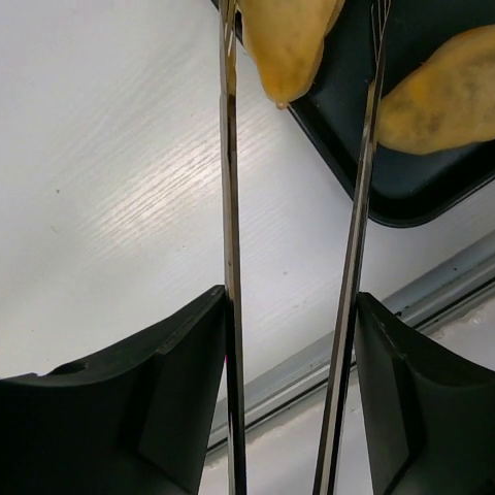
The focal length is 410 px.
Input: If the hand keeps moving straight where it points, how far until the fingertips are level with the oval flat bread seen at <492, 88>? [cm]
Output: 13.2 cm
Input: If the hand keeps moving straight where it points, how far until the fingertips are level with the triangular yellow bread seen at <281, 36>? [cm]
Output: 13.3 cm
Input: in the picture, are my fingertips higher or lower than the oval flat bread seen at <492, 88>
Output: lower
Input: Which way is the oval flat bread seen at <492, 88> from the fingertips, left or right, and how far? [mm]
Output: 109 mm right
